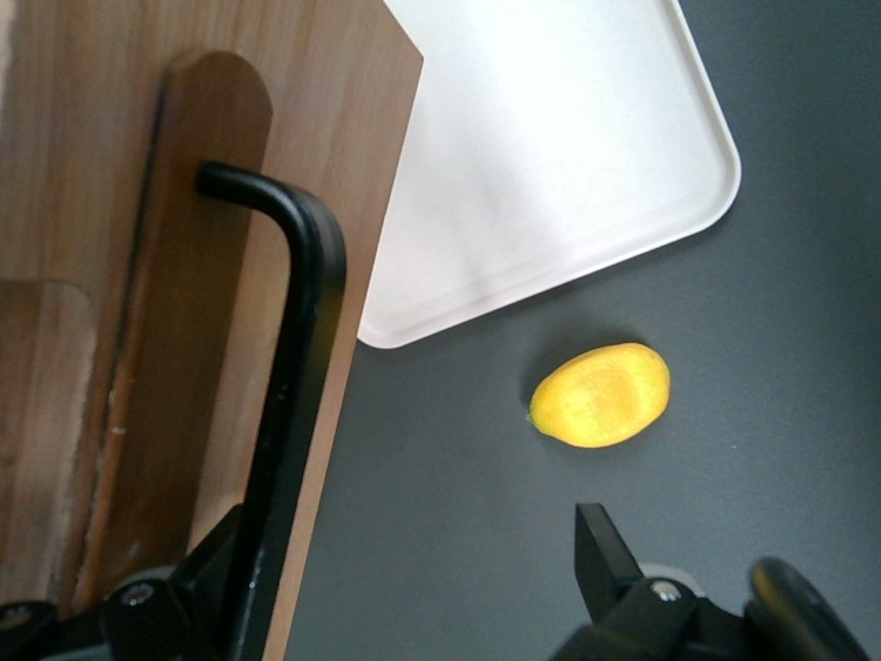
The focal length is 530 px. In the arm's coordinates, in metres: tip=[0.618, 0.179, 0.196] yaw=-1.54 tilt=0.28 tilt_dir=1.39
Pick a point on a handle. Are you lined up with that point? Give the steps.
Handle: pixel (310, 227)
Spot straight below the gripper: (520, 387)
Error right in the image ≈ -0.001 m
Error up in the image ≈ 0.077 m
Image right, in the arm's axes = (cos(yaw), sin(yaw)) = (cos(-1.54), sin(-1.54)) = (0.031, -1.000)
Image up, in the arm's axes = (-sin(yaw), cos(yaw)) = (1.000, 0.031)
Move = error right × image right + error up × image up = -0.001 × (0.031, -1.000) + 0.077 × (1.000, 0.031) = (0.077, 0.003) m
Target = tip + move = (0.618, 0.179) + (0.077, 0.003) = (0.695, 0.182) m
Length of the move = √(0.077² + 0.003²) = 0.077 m
Lined up (within 0.02 m)? 0.077 ≥ 0.02, so no
